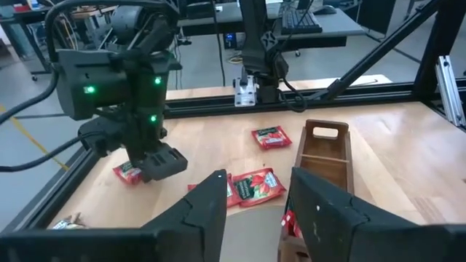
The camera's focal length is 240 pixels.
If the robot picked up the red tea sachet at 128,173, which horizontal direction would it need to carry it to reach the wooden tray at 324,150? right
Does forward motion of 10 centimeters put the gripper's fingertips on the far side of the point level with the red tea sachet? no
